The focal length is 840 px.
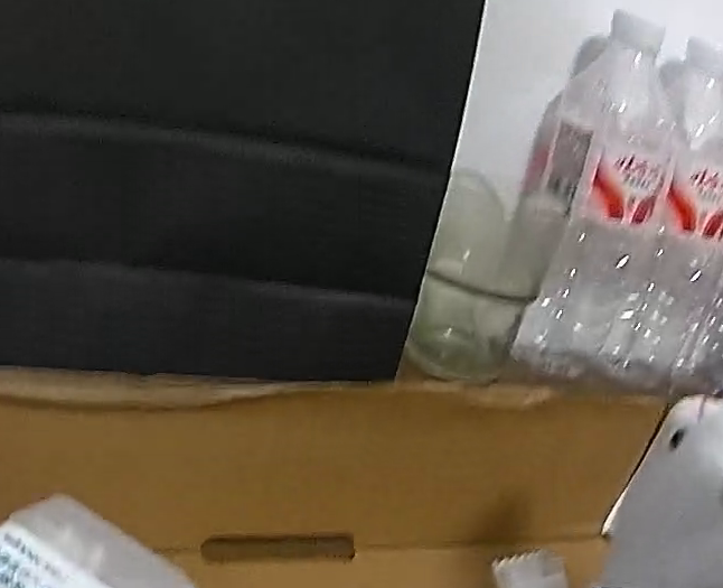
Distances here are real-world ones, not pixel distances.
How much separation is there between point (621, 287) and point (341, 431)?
29.7cm

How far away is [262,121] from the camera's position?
0.347 meters

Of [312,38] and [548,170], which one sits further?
[548,170]

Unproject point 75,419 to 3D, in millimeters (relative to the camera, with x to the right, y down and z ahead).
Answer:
(-90, 39, 250)

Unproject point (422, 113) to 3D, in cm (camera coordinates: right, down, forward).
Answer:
(2.9, -7.8, 36.0)

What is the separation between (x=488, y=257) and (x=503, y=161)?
0.075m

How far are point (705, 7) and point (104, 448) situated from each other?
0.481 metres

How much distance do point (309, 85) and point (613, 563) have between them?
0.722 feet

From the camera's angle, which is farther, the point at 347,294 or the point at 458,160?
the point at 458,160

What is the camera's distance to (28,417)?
0.244 metres

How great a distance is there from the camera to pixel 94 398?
0.816 feet

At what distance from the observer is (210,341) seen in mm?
375

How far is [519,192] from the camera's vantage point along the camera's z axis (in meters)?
0.532

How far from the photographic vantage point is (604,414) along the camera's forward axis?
331 millimetres

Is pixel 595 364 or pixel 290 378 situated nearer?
pixel 290 378

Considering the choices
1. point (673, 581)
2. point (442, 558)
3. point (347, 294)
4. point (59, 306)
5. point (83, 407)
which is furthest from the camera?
point (347, 294)

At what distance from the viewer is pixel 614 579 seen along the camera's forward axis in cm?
23.7

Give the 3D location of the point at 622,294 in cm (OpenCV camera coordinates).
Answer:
(17.0, -0.5, 52.5)

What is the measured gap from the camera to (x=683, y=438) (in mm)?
229

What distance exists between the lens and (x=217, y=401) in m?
0.264

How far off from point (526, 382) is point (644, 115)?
18.0 cm

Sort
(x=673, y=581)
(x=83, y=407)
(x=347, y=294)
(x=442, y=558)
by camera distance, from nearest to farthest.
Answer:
1. (x=673, y=581)
2. (x=83, y=407)
3. (x=442, y=558)
4. (x=347, y=294)

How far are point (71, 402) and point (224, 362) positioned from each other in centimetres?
13.7
